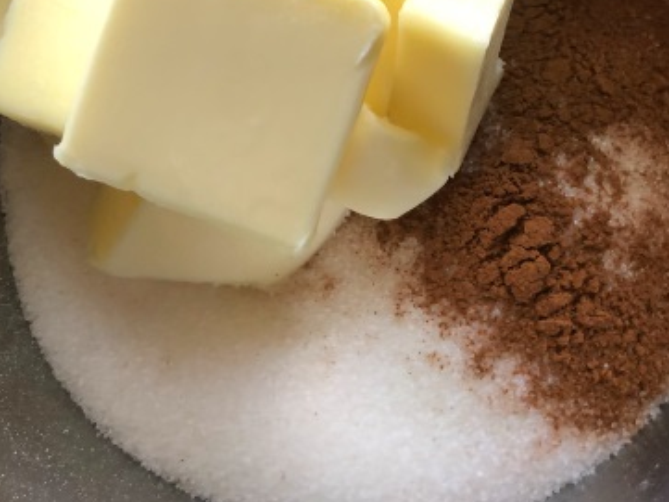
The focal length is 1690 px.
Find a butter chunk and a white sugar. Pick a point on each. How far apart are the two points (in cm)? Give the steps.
Butter chunk: at (223, 80), depth ≈ 27.2 cm
White sugar: at (278, 378), depth ≈ 29.8 cm
Offset across the image ≈ 5.2 cm
Depth offset = 29.8 - 27.2 = 2.6 cm
Total distance = √(offset across the image² + depth offset²) = √(5.2² + 2.6²) = 5.8 cm
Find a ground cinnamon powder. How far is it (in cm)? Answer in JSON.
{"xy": [588, 154], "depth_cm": 30.2}
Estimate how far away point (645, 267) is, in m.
0.298
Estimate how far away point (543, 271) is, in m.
0.294
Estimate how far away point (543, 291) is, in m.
0.295
